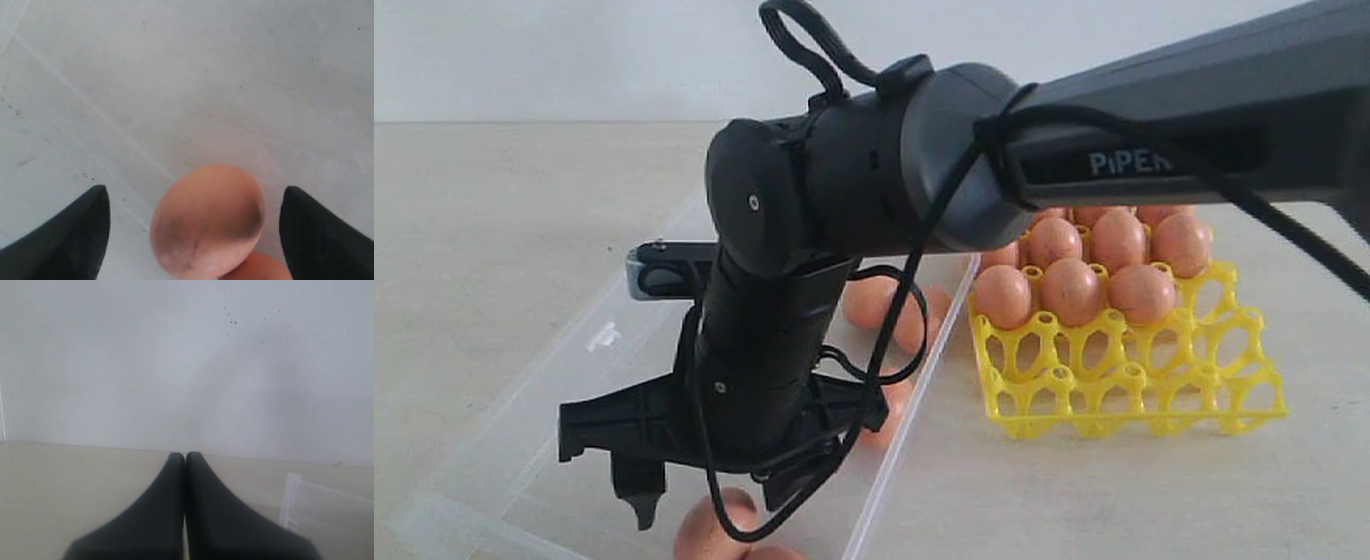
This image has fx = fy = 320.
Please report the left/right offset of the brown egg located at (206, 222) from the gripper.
0.4 cm to the right
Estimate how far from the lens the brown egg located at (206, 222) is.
About 11.9 cm
